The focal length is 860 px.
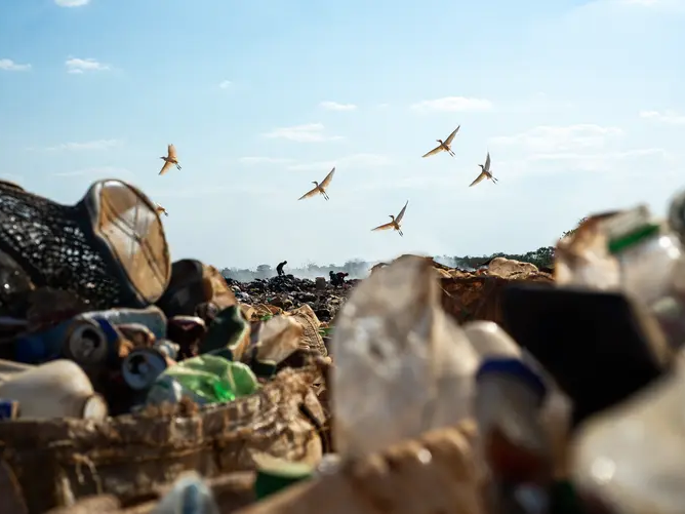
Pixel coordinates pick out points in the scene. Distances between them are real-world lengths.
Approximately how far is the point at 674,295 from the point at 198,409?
157 cm

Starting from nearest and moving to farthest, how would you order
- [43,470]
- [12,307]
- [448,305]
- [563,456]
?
[563,456] < [43,470] < [12,307] < [448,305]

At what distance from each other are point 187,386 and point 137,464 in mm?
360

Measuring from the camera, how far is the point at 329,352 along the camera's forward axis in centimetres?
508

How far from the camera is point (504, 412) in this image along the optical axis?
41.4 inches

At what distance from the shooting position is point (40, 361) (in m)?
2.84

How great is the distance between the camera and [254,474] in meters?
1.51

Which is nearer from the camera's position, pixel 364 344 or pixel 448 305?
pixel 364 344

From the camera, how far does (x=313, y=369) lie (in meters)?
3.02

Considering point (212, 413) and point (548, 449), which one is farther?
point (212, 413)

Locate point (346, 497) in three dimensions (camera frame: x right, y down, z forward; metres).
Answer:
(0.00, 0.29, 1.03)

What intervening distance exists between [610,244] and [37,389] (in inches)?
68.9

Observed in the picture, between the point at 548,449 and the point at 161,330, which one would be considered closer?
the point at 548,449

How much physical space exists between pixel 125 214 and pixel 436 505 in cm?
263

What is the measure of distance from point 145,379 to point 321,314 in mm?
8049

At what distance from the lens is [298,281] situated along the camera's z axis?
69.9 feet

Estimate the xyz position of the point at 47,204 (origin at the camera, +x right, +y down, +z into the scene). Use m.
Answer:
(-1.13, -0.20, 3.31)

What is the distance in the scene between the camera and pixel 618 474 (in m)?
0.88

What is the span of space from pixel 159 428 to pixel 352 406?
52.0 inches

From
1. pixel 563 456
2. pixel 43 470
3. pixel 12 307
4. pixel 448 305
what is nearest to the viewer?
pixel 563 456

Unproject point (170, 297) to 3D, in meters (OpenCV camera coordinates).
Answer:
(-0.71, 0.16, 3.54)

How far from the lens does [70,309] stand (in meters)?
3.09

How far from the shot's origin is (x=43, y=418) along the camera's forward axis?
2330 millimetres
